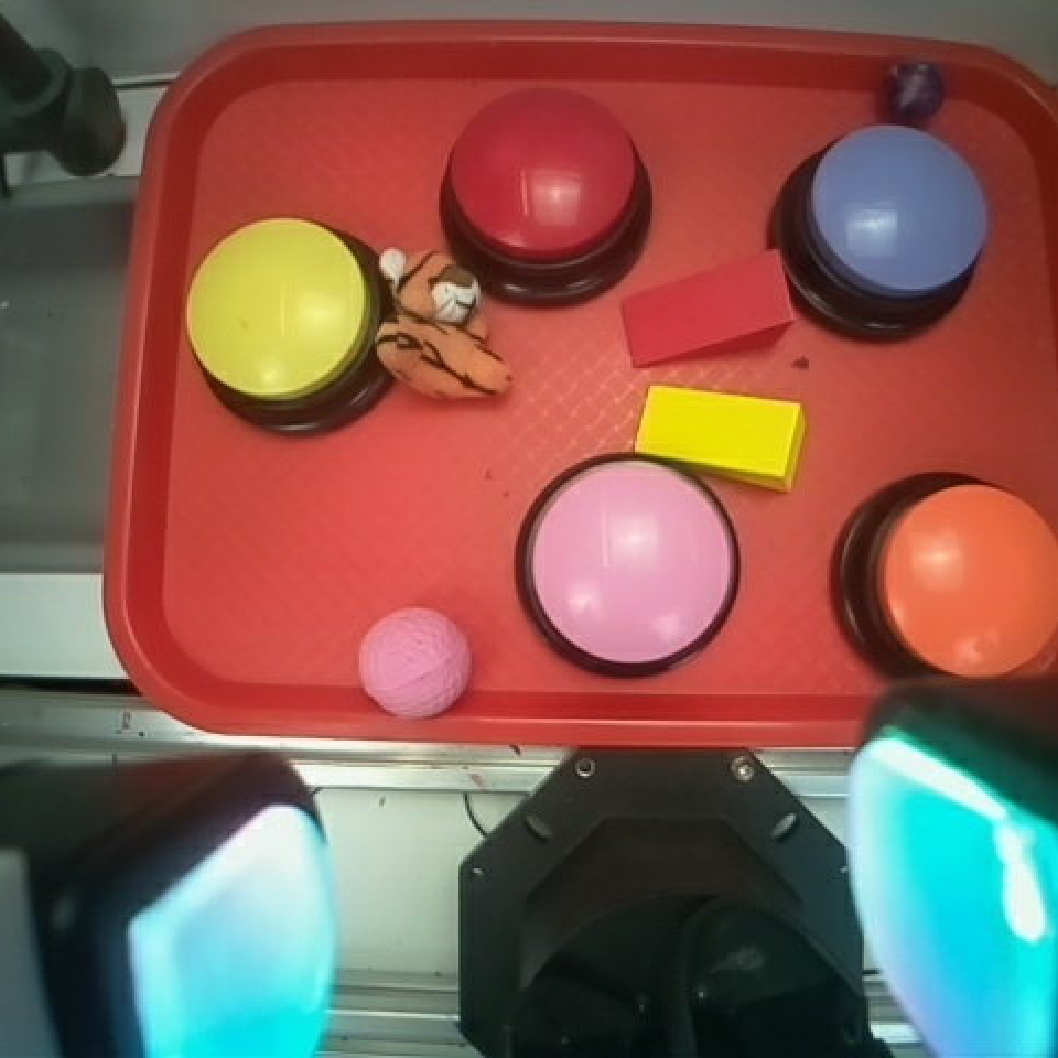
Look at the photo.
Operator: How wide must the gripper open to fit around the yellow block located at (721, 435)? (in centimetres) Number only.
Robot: 3.2
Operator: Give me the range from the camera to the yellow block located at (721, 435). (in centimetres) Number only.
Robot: 28.5
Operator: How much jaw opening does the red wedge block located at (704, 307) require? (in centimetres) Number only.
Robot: 3.3
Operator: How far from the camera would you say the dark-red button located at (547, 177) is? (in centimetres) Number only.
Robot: 27.4
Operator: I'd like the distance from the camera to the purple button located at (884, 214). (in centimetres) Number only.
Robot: 27.2
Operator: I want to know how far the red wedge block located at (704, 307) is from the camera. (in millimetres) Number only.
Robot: 289
